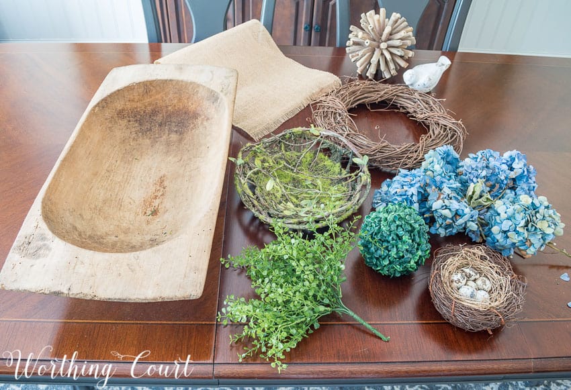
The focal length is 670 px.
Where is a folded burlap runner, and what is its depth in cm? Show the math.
Position in the image: (258, 76)
Edges: (194, 43), (308, 103)
Apparent size = sqrt((308 - 194)^2 + (103 - 43)^2) = 129 px
Physical size: about 31.3 cm
Distance from the camera = focal length * physical size / apparent size = 670 * 31.3 / 129 = 162.6 cm
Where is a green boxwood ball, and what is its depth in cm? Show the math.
Position in the image: (394, 240)
Edges: (388, 204), (400, 275)
Apparent size = sqrt((400 - 388)^2 + (275 - 204)^2) = 72 px
Physical size: about 12.7 cm
Distance from the camera = focal length * physical size / apparent size = 670 * 12.7 / 72 = 118.2 cm
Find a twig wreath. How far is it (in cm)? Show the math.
Position in the image: (398, 101)
Edges: (312, 104), (463, 139)
Apparent size = sqrt((463 - 312)^2 + (139 - 104)^2) = 155 px
Physical size: about 35.0 cm
Distance from the camera = focal length * physical size / apparent size = 670 * 35.0 / 155 = 151.3 cm
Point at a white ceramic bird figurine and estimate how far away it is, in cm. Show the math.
Position in the image: (426, 74)
Edges: (406, 84), (451, 62)
Apparent size = sqrt((451 - 406)^2 + (84 - 62)^2) = 50 px
Physical size: about 11.9 cm
Distance from the camera = focal length * physical size / apparent size = 670 * 11.9 / 50 = 159.5 cm
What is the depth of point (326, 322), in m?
1.159
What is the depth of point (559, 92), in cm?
169.2
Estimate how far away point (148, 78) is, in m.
1.398
